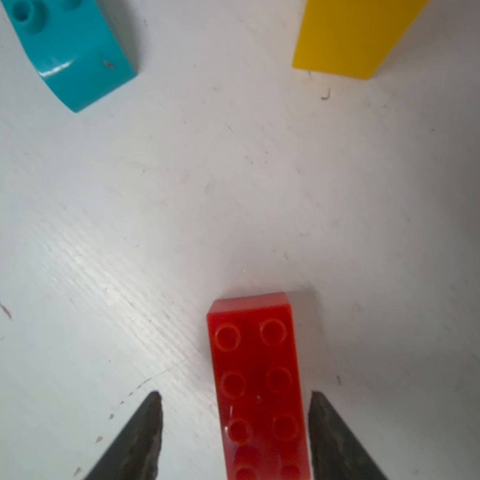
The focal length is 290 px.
> depth of the red brick near (257, 389)
No need to be exact. Tell me briefly.
The red brick near (257, 389) has a depth from the camera of 4 inches.
